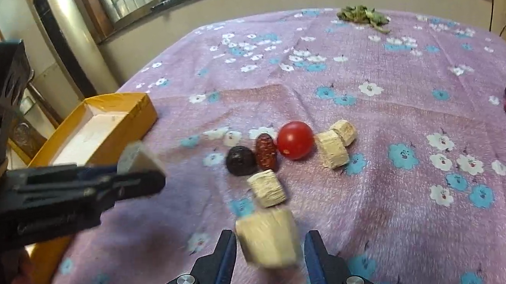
Question: the red tomato, width
[centimeters] Number only.
Answer: 3.0

Question: How wide is the dark fruit near <240, 162> where the fingers would close on it (centimeters)? Number only.
Answer: 2.5

Question: Tell me which of the dark fruit near <240, 162> and the similar pale chunk near <266, 187> is more distant from the lens.
Answer: dark fruit

Question: What's the depth of the purple flowered cloth in this frame (centimeters)? Number only.
Answer: 13.5

